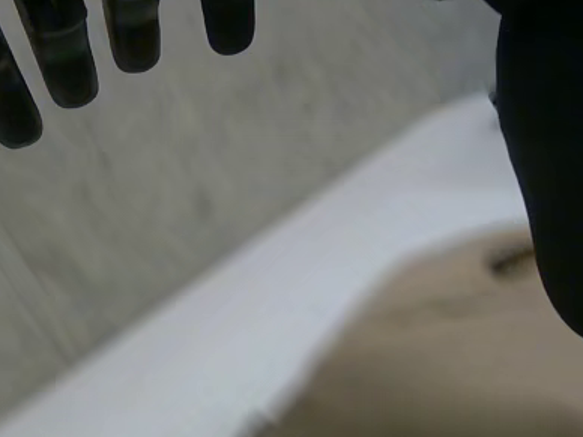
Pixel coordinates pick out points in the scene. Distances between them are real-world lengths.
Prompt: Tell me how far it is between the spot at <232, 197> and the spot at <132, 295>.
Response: It's about 6.6 inches.

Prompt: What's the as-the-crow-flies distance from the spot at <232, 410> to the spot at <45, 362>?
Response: That's roughly 11.8 inches.

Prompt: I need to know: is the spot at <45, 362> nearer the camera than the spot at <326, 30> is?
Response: Yes.

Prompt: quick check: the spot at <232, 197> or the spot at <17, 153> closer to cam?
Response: It looks like the spot at <17, 153> is nearer.

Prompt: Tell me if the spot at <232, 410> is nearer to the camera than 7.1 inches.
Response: No.

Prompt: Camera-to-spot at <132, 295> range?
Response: I'd say 24.5 inches.

